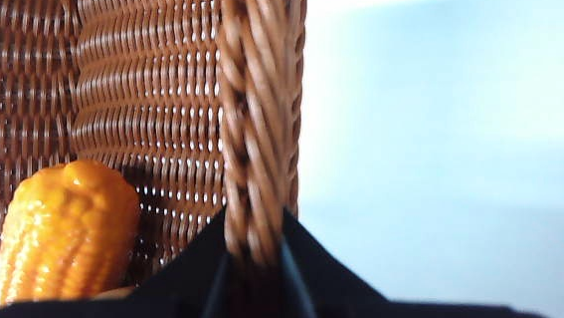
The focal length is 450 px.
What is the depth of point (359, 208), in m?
0.364
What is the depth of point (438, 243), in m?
0.321
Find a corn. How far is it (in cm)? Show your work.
Position in the image: (68, 233)
Opposite edges: (2, 228), (133, 244)
Span in pixels = sqrt((133 - 2)**2 + (244 - 228)**2) = 132 px
Real span ~ 5.1 cm
Distance = focal length * real span / span in pixels = 450 * 5.1 / 132 = 17.4 cm
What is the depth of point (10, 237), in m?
0.176
